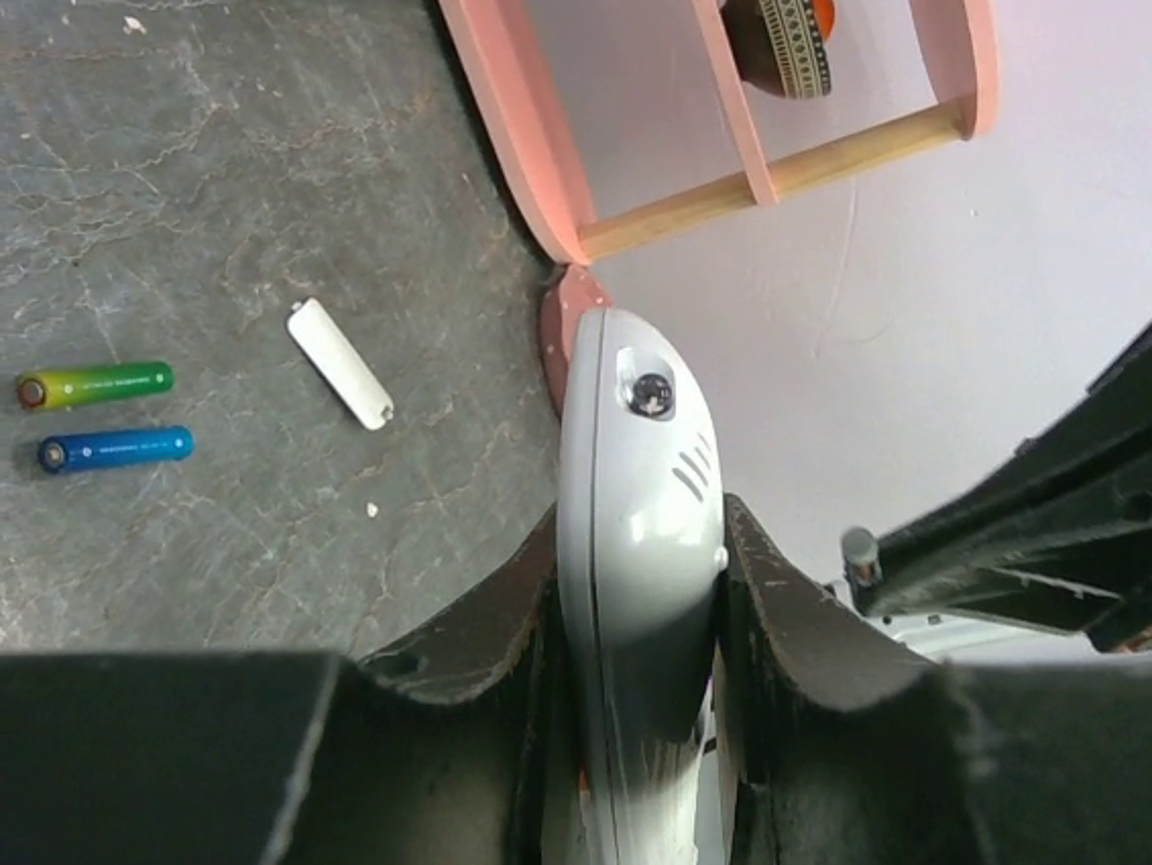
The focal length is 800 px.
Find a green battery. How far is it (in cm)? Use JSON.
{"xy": [84, 385], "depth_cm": 21.9}
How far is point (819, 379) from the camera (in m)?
0.82
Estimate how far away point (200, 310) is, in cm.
28.1
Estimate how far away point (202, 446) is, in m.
0.27
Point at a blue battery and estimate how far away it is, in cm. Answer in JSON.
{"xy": [102, 450], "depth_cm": 21.9}
